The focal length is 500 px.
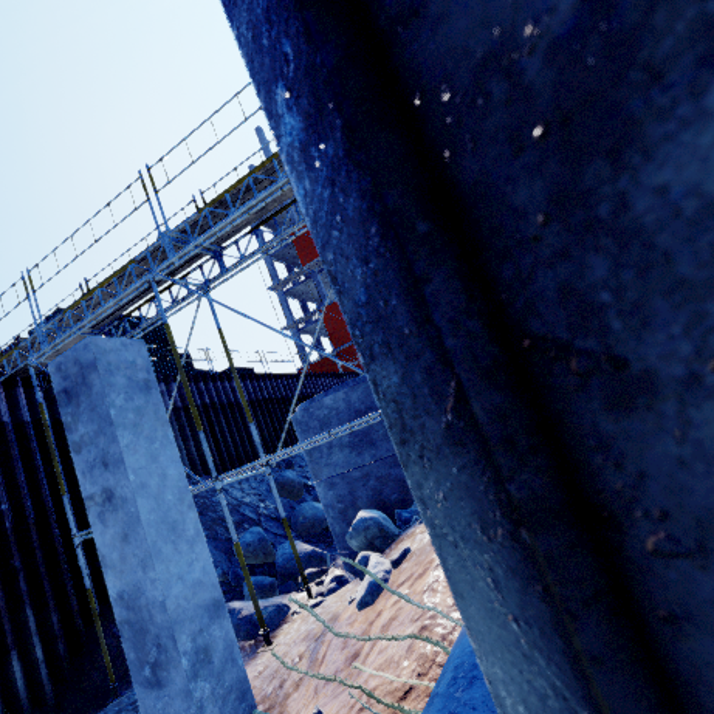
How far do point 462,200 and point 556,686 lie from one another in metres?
0.40

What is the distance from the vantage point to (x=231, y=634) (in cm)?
405

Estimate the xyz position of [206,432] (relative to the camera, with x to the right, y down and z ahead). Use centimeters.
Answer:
(-554, 279, 1755)

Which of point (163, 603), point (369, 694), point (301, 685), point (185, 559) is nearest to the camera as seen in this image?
point (369, 694)

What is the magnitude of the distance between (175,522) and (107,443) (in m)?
0.87

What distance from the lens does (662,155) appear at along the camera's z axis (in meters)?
0.25

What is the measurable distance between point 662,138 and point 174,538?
14.3ft

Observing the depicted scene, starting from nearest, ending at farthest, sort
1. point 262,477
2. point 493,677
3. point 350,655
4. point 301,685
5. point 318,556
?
point 493,677 → point 301,685 → point 318,556 → point 350,655 → point 262,477

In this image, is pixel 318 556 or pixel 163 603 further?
pixel 318 556

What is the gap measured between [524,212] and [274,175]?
892 centimetres

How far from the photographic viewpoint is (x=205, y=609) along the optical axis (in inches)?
154

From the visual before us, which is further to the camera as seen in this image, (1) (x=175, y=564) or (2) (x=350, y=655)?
(2) (x=350, y=655)

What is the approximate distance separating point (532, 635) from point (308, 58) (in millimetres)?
584

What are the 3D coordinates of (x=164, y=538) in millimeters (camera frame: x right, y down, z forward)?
(-1573, 1478, 3856)

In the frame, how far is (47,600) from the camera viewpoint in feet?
34.6

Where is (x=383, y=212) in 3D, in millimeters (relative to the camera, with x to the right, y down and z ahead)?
(22, -131, 462)

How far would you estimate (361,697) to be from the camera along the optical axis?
11.7m

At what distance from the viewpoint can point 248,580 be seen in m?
7.83

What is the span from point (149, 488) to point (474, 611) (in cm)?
395

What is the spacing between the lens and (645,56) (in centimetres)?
24

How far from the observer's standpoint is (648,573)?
0.31 metres

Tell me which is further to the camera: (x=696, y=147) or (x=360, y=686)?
(x=360, y=686)

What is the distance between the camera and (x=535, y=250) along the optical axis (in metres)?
0.32
